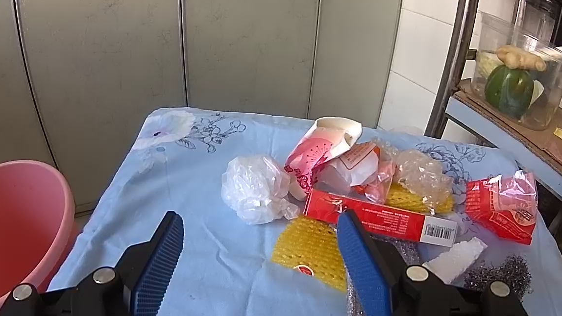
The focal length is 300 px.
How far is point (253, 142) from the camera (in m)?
0.358
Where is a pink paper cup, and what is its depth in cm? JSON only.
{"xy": [313, 150], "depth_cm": 27.1}
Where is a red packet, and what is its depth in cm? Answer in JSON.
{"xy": [501, 204], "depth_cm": 25.3}
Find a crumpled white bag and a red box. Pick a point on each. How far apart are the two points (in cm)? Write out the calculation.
Crumpled white bag: pixel (255, 189), depth: about 24.6 cm
Red box: pixel (377, 216), depth: about 23.4 cm
Gap across the image: about 10.4 cm
Depth gap = 24.6 - 23.4 = 1.2 cm
Distance = sqrt(gap across the image^2 + depth gap^2) = sqrt(10.4^2 + 1.2^2) = 10.5 cm
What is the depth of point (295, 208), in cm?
25.2
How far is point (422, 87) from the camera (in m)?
0.977
